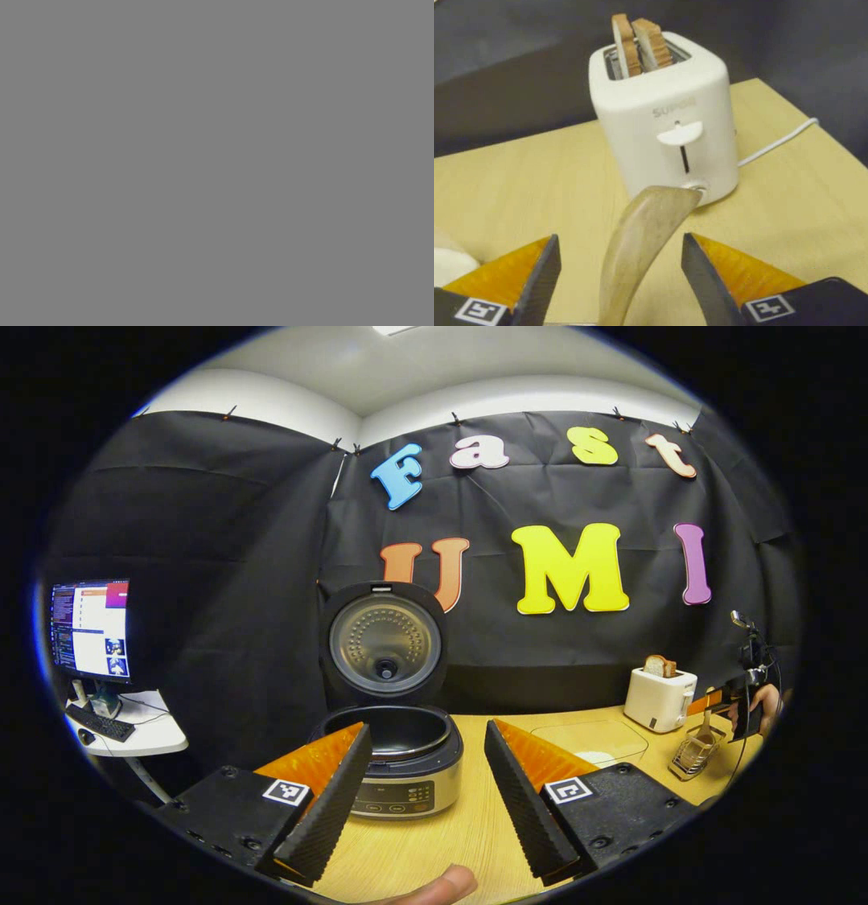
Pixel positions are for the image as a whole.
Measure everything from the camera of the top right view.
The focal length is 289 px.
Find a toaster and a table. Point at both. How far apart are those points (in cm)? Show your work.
Toaster: at (667, 120), depth ≈ 23.9 cm
Table: at (829, 229), depth ≈ 20.6 cm
Gap across the image ≈ 20.3 cm
Depth gap = 23.9 − 20.6 = 3.3 cm
Straight-line distance = √(gap across the image² + depth gap²) = √(20.3² + 3.3²) = 20.6 cm
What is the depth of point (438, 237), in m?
0.27
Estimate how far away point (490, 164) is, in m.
0.50
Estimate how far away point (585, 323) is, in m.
0.20
